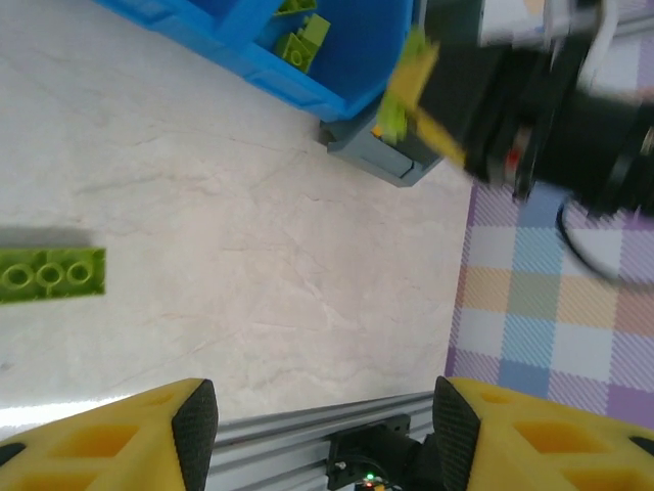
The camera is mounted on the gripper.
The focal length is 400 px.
(1) Tell me the distance from the viewpoint to pixel column 203, row 174.
Solution: 0.340 m
(2) Depth of pixel column 394, row 387 from the viewer?
Solution: 0.618 m
(3) What's the distance to pixel column 168, row 449 from the camera position?
Solution: 0.066 m
(4) delta depth pixel column 207, row 97 vs pixel column 32, row 341?
Solution: 0.084 m
(5) Camera distance of pixel column 332, row 194?
Solution: 0.471 m
(6) Give me the range from the camera to pixel column 384, row 71.
Solution: 0.367 m
